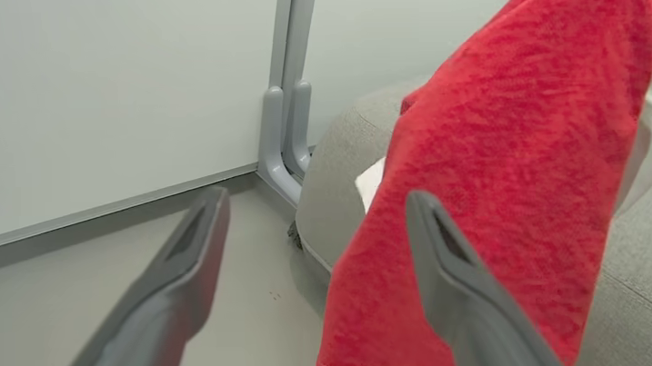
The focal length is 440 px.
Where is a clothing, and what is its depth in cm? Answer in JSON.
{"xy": [515, 132], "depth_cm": 18.6}
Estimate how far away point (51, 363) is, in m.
0.563
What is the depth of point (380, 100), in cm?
57.7
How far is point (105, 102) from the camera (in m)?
0.626
